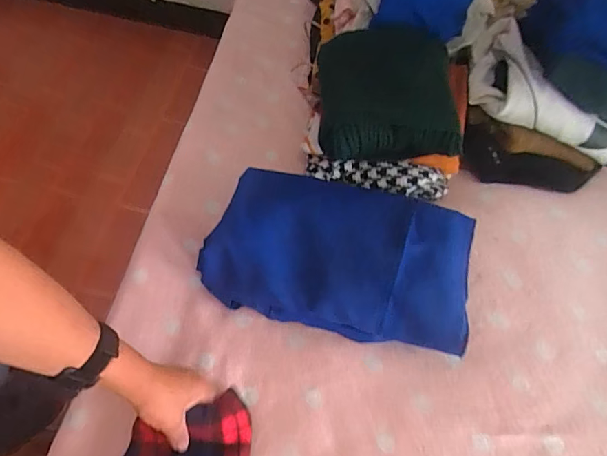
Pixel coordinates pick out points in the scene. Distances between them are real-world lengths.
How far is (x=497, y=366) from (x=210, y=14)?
1411mm

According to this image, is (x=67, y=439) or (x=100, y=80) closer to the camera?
(x=67, y=439)

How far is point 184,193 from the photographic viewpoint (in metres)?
0.693

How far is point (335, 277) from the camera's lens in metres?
0.534

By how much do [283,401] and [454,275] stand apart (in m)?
0.272

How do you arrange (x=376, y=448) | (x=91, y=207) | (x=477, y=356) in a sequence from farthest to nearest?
(x=91, y=207) → (x=477, y=356) → (x=376, y=448)

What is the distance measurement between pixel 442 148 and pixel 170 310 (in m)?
0.444

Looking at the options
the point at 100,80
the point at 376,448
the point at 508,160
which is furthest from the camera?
the point at 100,80

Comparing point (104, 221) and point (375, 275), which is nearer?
point (375, 275)

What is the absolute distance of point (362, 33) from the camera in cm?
63.2

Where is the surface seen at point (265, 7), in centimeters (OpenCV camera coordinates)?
(-8.4, -48.4, 92.3)

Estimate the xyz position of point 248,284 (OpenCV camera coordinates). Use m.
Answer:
(-0.073, 0.074, 0.555)

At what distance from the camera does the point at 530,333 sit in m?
0.577

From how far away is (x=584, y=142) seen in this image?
2.063 ft

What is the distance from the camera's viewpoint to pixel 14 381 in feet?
2.032

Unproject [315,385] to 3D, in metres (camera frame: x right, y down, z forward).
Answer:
(0.016, 0.203, 0.543)

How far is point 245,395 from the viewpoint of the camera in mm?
544

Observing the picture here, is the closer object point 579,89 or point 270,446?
point 270,446

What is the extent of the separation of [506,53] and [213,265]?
0.535 meters

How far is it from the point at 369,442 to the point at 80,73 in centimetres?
153.2

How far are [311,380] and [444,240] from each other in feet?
0.837

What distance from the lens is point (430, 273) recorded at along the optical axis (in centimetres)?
53.5

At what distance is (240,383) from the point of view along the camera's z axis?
553 millimetres
